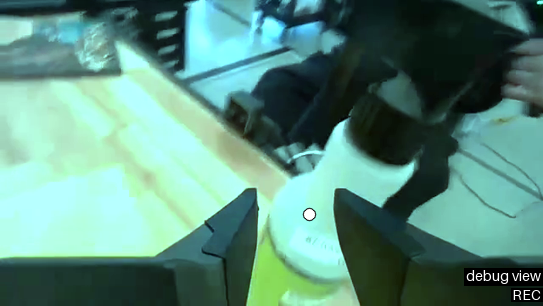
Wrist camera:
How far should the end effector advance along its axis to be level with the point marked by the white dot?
2.6 cm

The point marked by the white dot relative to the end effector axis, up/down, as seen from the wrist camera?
2.2 cm down

